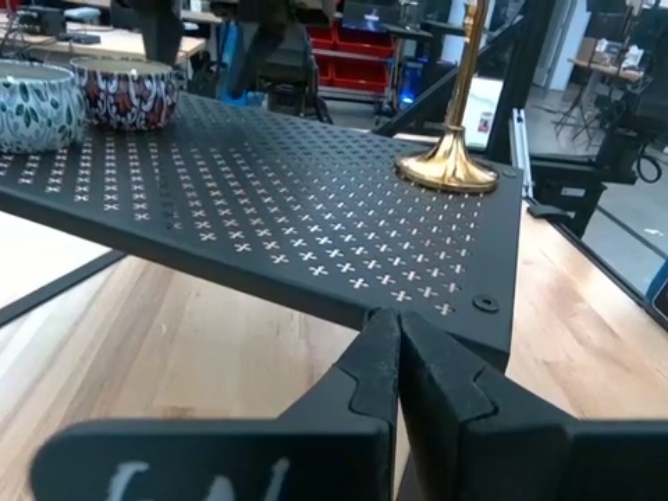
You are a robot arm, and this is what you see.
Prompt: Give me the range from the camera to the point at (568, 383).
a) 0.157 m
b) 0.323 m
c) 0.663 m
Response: b)

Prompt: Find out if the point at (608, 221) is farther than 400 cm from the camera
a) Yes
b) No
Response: b)

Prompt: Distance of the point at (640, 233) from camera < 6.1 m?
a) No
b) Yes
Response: b)

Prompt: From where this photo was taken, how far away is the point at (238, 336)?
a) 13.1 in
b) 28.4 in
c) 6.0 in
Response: a)

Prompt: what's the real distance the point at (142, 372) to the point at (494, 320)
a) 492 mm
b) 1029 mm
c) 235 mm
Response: c)

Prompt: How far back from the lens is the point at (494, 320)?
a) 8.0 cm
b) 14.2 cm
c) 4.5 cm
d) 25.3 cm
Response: b)

